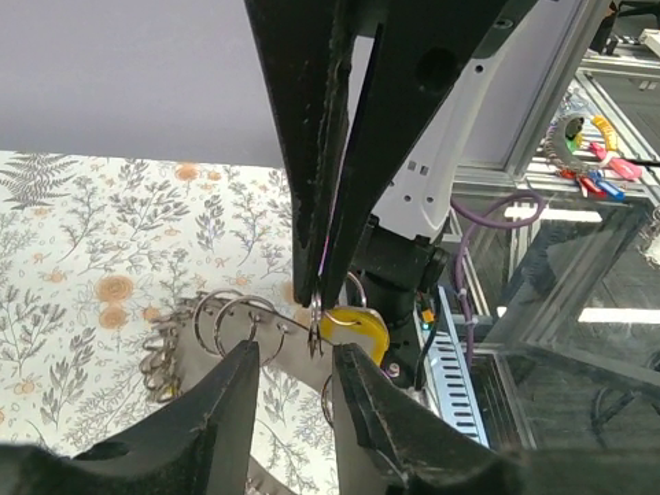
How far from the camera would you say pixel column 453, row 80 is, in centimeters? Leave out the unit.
10.1
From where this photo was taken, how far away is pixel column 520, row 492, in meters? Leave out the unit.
0.031
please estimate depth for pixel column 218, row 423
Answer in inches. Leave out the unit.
3.3
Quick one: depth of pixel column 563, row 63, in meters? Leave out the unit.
0.737
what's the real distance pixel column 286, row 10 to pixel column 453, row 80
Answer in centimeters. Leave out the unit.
3.2
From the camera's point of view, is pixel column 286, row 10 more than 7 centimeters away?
yes
